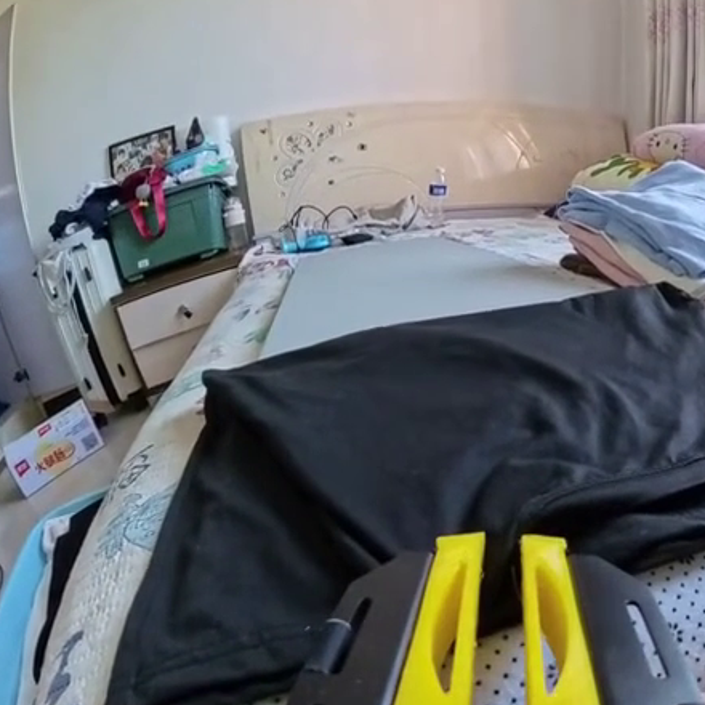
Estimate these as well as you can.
Query: Okay, the spot at pixel column 332, row 438 versus the spot at pixel column 452, row 196: which one's closer to the camera?
Result: the spot at pixel column 332, row 438
Query: What's the distance between the spot at pixel column 598, row 161 and the spot at pixel column 406, row 202? Answer in metres.
Result: 1.5 metres
Query: Find the depth of the spot at pixel column 598, row 161. Answer in metres.
Result: 2.7 metres
Query: Of the spot at pixel column 221, row 233 and the spot at pixel column 459, row 468, is the latter farther from the camera? Reply YES or NO.
Result: NO
Query: Could you tell me how far apart the spot at pixel column 459, row 468 and the spot at pixel column 452, row 196 really are? Answer in metres.
Result: 2.6 metres
Query: The spot at pixel column 692, row 612 or the spot at pixel column 406, row 202: which one is farther away from the camera?
Result: the spot at pixel column 406, row 202
Query: Measure the straight-line distance from the spot at pixel column 692, row 612 to the spot at pixel column 221, row 233. Answer in metres.
Result: 2.5 metres
